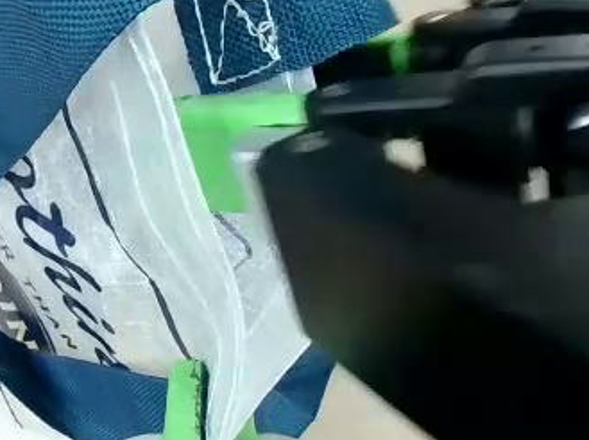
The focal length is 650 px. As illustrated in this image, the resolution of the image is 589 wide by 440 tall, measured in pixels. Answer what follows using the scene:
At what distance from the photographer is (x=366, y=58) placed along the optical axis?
4.42 inches

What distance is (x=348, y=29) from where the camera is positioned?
0.101 metres

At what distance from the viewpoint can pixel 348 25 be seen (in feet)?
0.331

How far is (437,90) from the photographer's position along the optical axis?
9.1 centimetres

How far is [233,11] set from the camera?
104 mm

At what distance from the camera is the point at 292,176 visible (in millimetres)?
86

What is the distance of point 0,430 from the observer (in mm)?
326

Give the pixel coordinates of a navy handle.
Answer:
(18,15)

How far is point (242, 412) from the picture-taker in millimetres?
116
